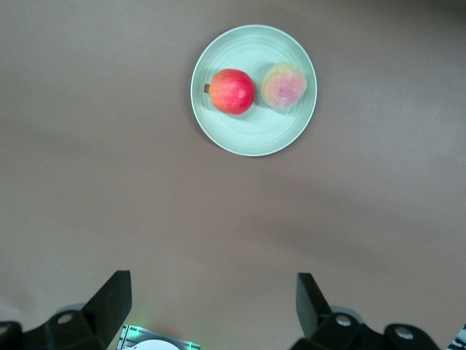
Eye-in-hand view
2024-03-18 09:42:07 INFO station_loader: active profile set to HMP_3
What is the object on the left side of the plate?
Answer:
A red pomegranate
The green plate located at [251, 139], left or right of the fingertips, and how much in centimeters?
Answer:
right 4.7
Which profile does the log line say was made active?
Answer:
HMP_3
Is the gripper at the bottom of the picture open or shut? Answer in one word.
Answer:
Open
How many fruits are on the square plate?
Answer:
The plate is round; it holds two.
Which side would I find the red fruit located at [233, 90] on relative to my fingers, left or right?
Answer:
right
